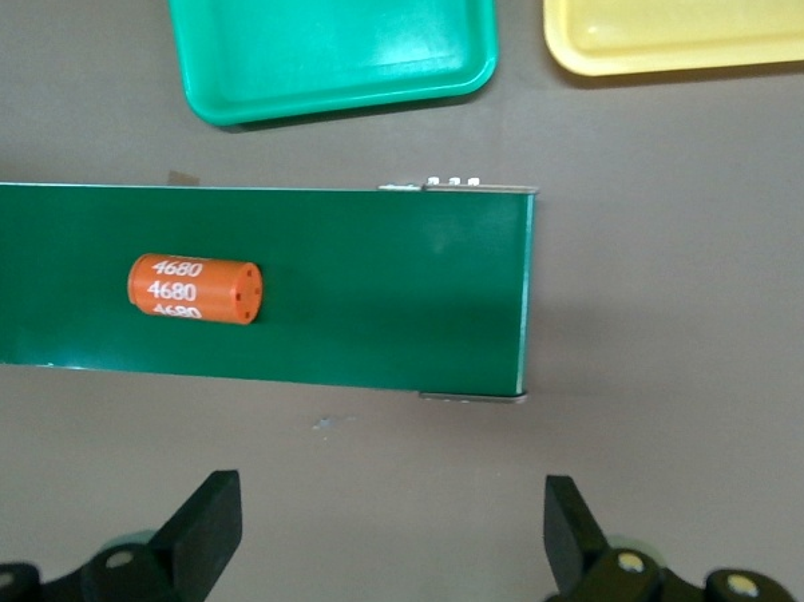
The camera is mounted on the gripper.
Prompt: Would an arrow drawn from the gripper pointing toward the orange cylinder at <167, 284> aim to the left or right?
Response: Left

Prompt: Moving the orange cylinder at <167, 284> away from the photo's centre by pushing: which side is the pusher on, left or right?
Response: Right

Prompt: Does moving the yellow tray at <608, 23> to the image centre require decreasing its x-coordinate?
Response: Yes

